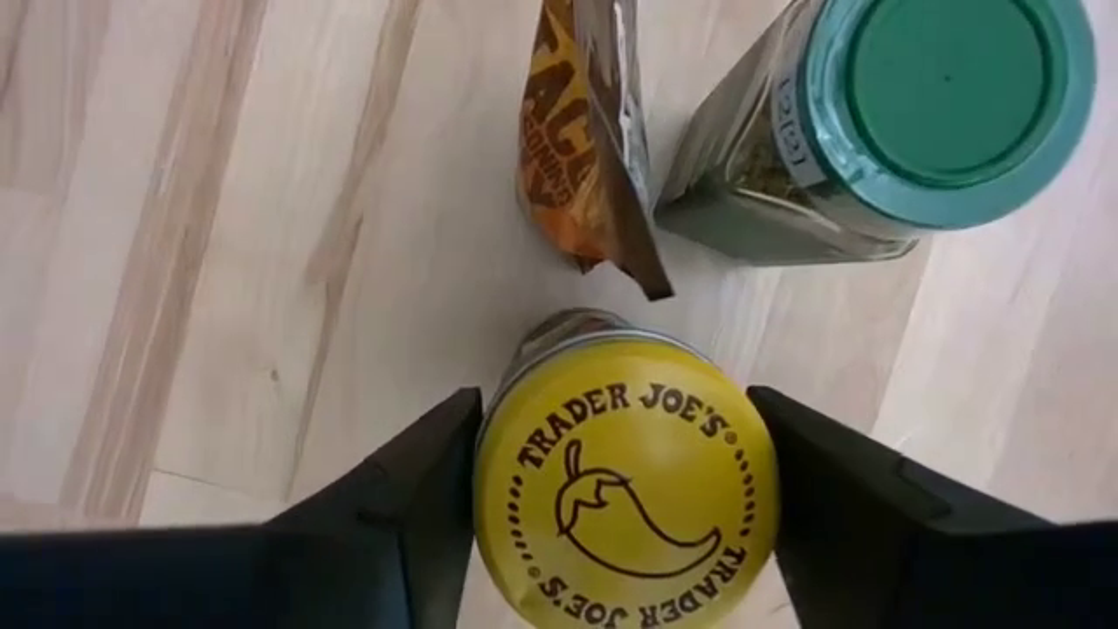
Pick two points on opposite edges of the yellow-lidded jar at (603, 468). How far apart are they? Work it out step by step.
Actual span ≈ 4.5 cm
Edge pixels: (474, 468), (778, 468)
Span in the image = 778 - 474 = 304 px
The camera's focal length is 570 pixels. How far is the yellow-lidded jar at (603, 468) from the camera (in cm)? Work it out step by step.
Depth = focal length * actual span / span in the image = 570 * 4.5 / 304 = 8.4 cm
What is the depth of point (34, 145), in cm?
18.1
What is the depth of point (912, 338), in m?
0.195
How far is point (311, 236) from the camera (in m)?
0.186
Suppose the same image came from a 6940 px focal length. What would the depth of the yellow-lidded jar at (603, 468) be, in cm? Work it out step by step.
Depth = focal length * actual span / span in the image = 6940 * 4.5 / 304 = 102.7 cm
